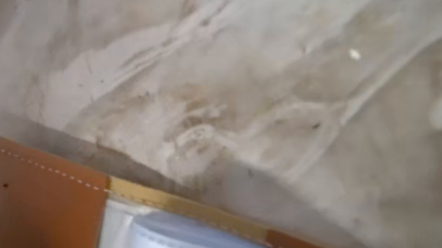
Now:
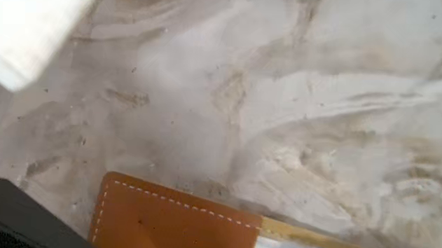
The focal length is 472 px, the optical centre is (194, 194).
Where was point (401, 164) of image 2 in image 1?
[176, 117]
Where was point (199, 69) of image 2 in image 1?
[7, 85]
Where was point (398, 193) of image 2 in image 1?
[180, 150]
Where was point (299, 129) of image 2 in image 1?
[90, 114]
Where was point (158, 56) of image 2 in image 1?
out of view
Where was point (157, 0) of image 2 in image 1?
out of view
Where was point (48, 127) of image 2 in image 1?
out of view
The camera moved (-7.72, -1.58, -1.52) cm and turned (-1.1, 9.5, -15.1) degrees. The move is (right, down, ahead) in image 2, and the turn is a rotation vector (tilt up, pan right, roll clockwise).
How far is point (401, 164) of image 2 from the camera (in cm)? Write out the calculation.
In image 1: (176, 117)
Lens distortion: small
Corrected for the turn = (176, 117) rotated by (1.1, -9.5, 15.1) degrees = (120, 94)
Parallax in x = 120 − 401 = -281 px
Pixels from centre = 120 − 194 = -74 px
Depth = (focal length × move right − pixels from centre × move ahead) / parallax = (472 × (-7.72) − (-74) × (-1.52)) / (-281) = (-3643.84 − 112.48) / (-281) = -3756.32 / (-281) = 13.4 cm
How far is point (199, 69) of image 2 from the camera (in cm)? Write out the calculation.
In image 1: (7, 85)
Lens distortion: small, but non-square pixels can throw off triangulation
Depth ≈ 16.0 cm
